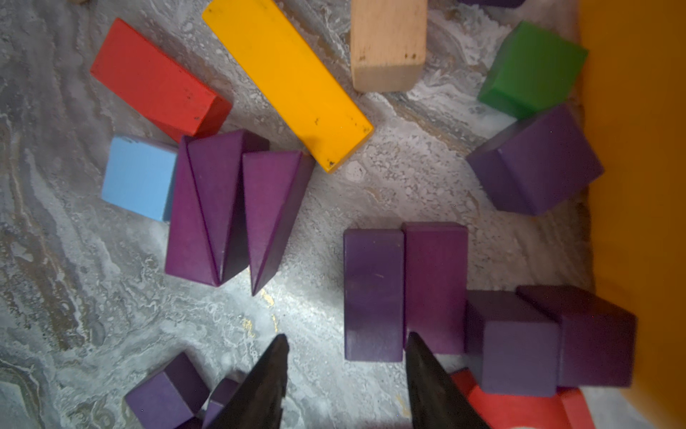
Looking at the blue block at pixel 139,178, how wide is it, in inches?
The blue block at pixel 139,178: about 1.2 in.
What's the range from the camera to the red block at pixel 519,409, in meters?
It's 0.113 m away.
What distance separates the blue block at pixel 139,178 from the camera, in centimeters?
About 10.5 cm.
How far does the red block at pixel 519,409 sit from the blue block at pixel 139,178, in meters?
About 0.199 m, straight-line.
